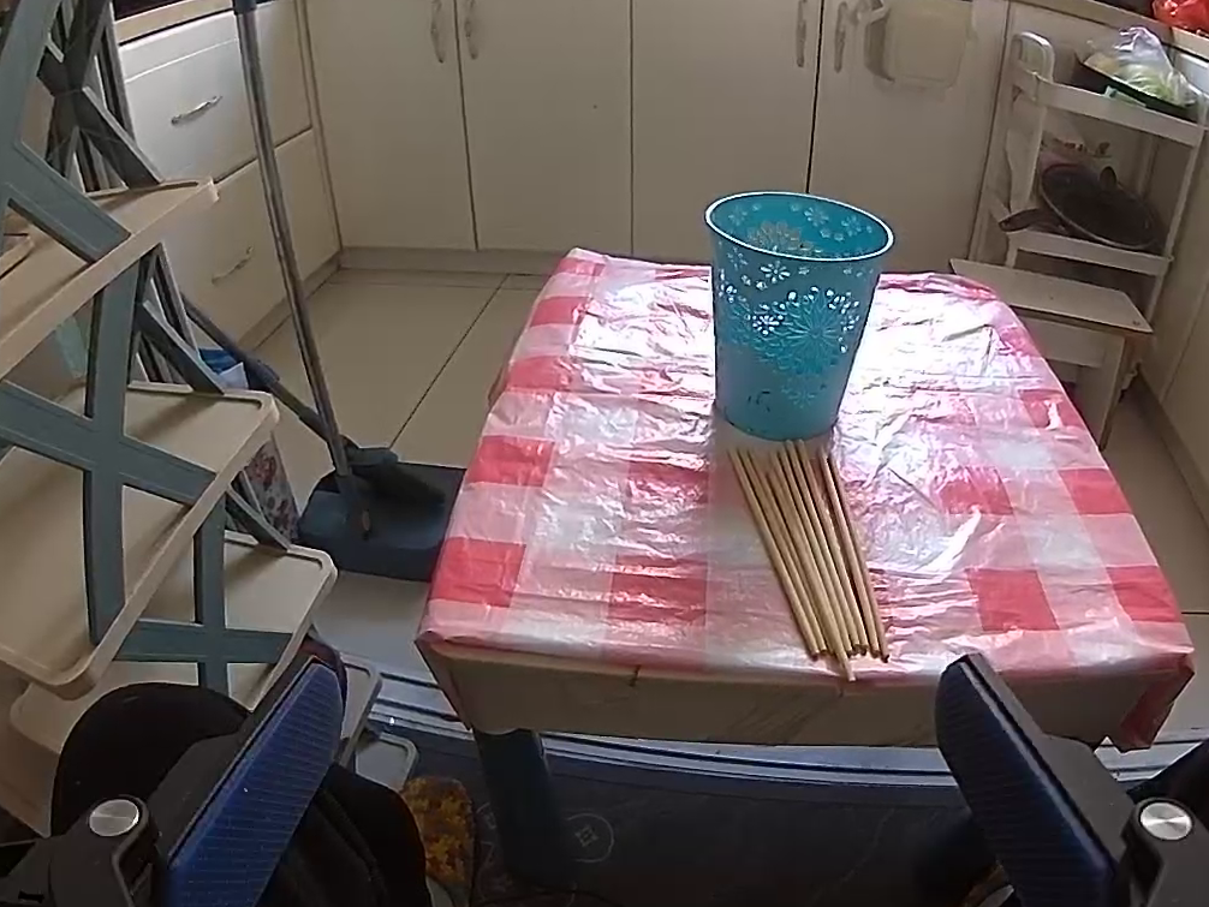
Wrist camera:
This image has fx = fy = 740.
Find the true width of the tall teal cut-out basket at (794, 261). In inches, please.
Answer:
4.3 inches
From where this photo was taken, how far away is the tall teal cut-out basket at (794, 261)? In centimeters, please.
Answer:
45.9 centimeters
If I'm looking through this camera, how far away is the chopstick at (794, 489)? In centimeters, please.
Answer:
51.6 centimeters
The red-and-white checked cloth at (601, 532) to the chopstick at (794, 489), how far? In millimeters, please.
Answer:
142 millimeters
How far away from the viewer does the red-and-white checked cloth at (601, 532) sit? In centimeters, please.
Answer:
48.1 centimeters
